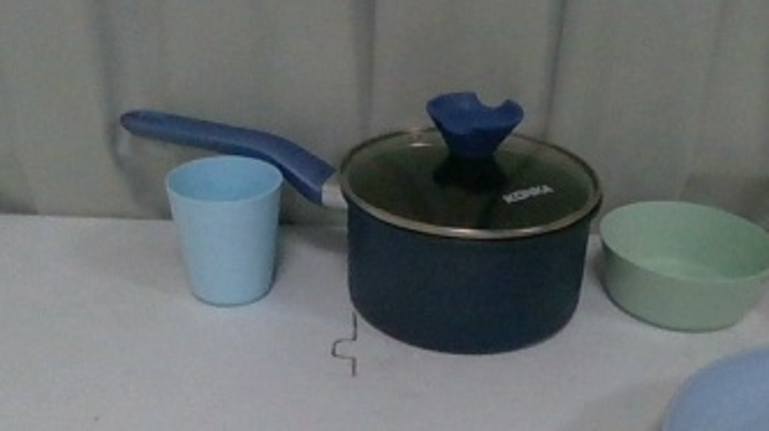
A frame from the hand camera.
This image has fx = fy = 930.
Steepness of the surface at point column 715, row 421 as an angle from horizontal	38°
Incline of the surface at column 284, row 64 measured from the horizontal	85°
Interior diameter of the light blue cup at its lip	7 centimetres
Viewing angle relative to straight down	65°
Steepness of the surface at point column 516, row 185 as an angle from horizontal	4°
